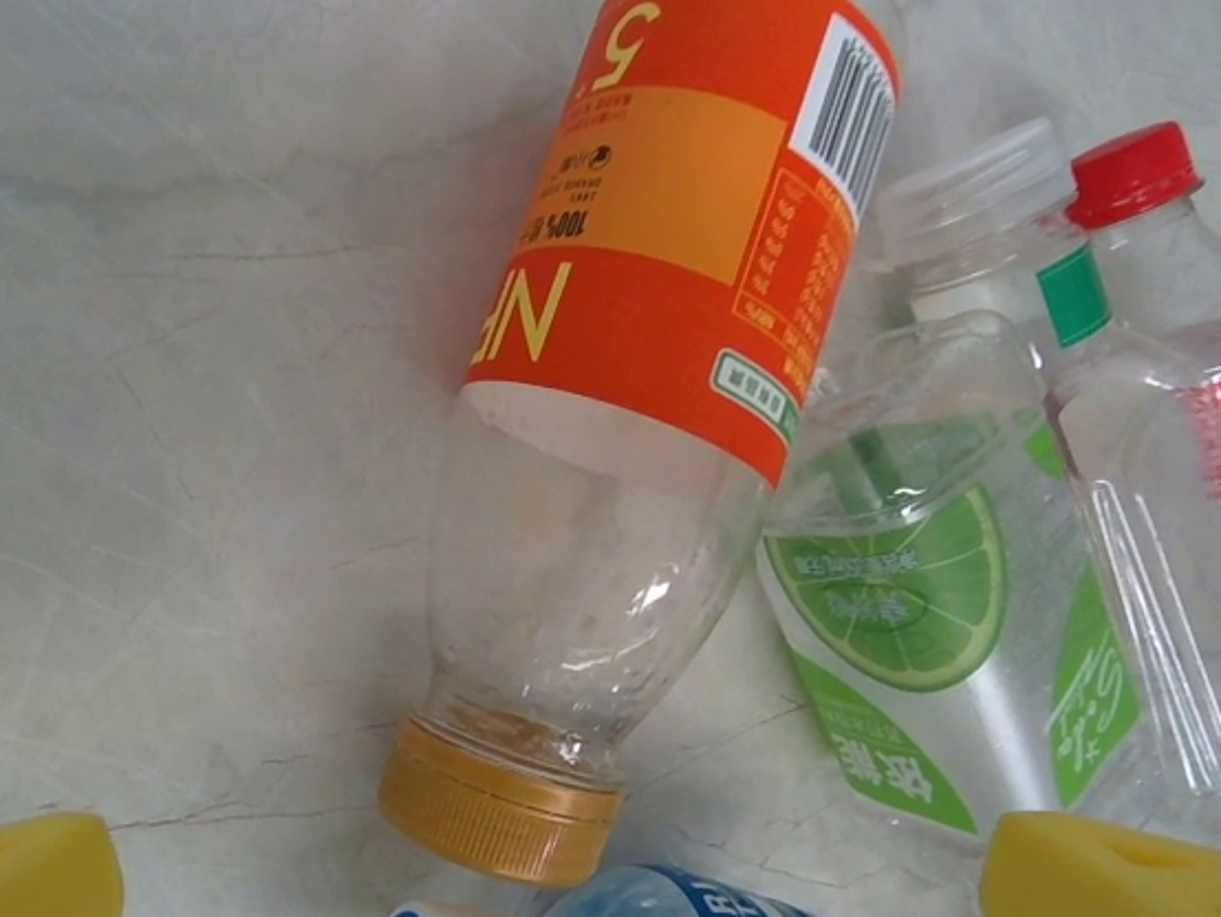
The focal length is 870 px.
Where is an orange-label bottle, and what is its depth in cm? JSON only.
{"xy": [684, 241], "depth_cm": 12.9}
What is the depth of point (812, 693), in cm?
20.1
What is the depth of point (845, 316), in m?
0.223
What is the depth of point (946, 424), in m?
0.162
